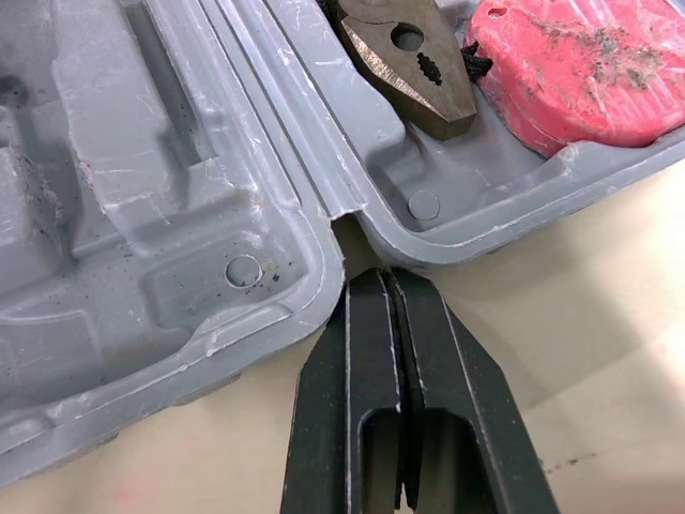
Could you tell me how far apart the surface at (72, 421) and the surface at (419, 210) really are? 8.0cm
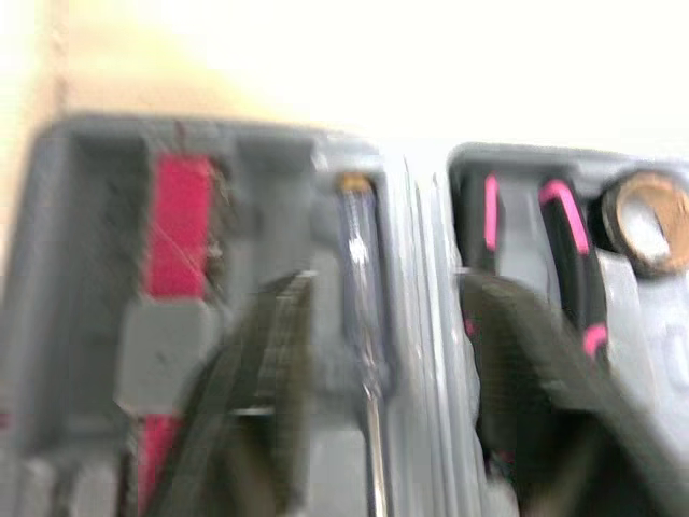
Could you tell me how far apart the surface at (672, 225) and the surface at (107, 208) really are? 20.9cm
